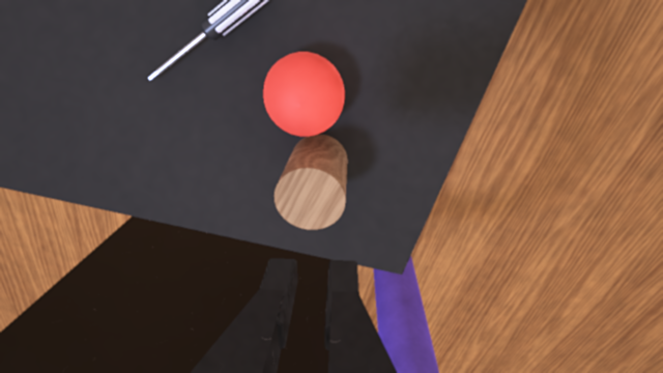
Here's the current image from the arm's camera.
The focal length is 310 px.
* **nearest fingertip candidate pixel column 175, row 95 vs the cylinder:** the cylinder
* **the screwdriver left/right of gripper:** left
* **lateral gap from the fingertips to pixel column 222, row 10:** left: 7.2 cm
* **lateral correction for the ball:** left: 1.4 cm
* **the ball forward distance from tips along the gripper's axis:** 10.5 cm
